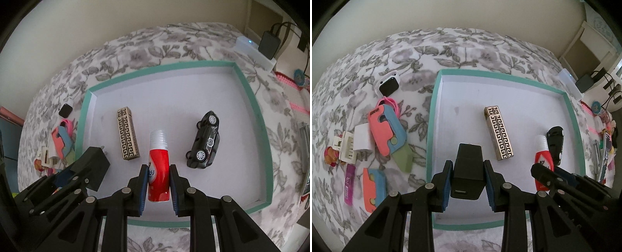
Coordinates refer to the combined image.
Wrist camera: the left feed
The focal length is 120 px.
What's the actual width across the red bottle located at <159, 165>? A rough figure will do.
I'd estimate 2 centimetres.
